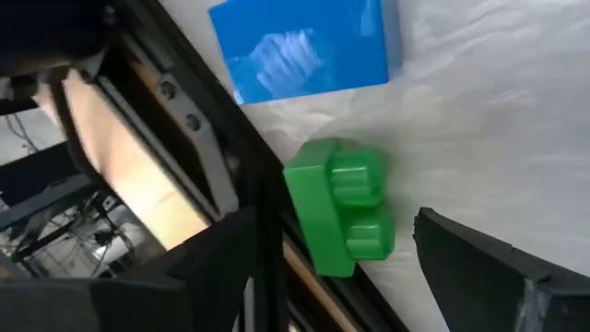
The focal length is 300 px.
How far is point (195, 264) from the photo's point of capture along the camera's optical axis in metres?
0.065

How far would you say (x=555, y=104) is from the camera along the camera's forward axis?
109 mm

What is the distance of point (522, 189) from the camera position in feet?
0.422

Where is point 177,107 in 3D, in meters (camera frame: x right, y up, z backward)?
(-0.062, 0.032, -0.153)

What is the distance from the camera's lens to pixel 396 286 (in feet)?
0.617

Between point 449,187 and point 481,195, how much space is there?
0.014 meters

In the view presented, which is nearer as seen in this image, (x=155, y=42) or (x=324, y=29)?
(x=324, y=29)

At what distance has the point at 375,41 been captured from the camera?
0.293ft

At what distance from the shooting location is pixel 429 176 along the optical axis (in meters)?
0.142

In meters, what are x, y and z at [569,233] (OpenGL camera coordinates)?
(0.119, -0.028, -0.130)

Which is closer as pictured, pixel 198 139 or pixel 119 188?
pixel 198 139

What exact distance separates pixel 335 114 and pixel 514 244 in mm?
107

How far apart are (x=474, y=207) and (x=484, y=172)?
0.020 metres

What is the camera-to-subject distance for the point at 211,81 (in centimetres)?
15.4

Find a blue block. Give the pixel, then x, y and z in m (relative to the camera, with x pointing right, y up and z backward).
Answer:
(304,46), at (0.002, 0.040, -0.098)

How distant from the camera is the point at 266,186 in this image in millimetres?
163

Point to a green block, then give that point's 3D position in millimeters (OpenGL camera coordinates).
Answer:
(341,207), at (20, -17, -134)

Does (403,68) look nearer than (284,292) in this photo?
Yes

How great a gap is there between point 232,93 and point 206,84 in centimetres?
1.6
